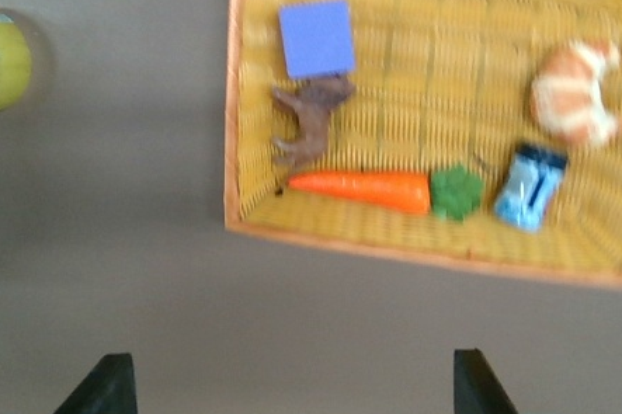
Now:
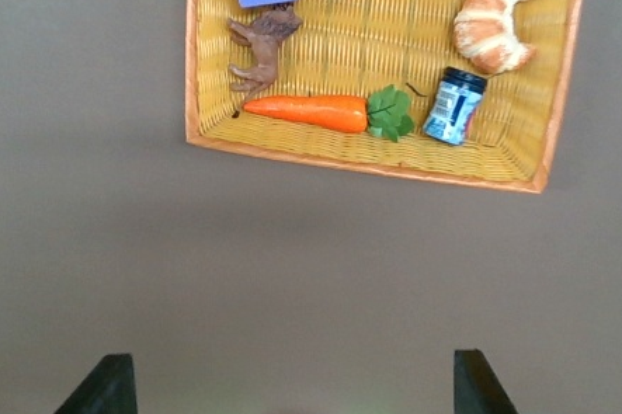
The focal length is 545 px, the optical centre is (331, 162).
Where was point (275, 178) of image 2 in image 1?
[322, 259]
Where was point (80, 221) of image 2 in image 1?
[103, 302]
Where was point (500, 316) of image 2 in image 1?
[574, 411]
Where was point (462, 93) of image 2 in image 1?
[541, 171]
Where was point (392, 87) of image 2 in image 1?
[459, 164]
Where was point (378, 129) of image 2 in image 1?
[442, 210]
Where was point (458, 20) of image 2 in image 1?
[537, 87]
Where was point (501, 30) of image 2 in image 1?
[589, 101]
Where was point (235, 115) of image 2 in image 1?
[278, 193]
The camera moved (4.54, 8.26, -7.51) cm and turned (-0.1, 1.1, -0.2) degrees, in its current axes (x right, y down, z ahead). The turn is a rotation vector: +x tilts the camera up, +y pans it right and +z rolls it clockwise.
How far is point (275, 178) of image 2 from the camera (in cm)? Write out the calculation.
Same point in image 1: (322, 259)
Lens distortion: small
Without the rotation = (322, 259) rotated by (0.1, -1.1, 0.2) degrees = (311, 258)
Shift in y = 258 - 178 = 80 px
Pixels from centre = 258 - 162 = 96 px
Depth = (focal length * move down - pixels from centre * move ahead) / shift = (545 * 8.26 - 96 * (-7.51)) / 80 = (4501.7 - (-720.96)) / 80 = 5222.66 / 80 = 65.3 cm
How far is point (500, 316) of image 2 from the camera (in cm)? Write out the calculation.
Same point in image 1: (574, 411)
Lens distortion: small
Without the rotation = (574, 411) rotated by (0.1, -1.1, 0.2) degrees = (561, 409)
Shift in y = 409 - 316 = 93 px
Pixels from centre = 409 - 162 = 247 px
Depth = (focal length * move down - pixels from centre * move ahead) / shift = (545 * 8.26 - 247 * (-7.51)) / 93 = (4501.7 - (-1854.97)) / 93 = 6356.67 / 93 = 68.4 cm
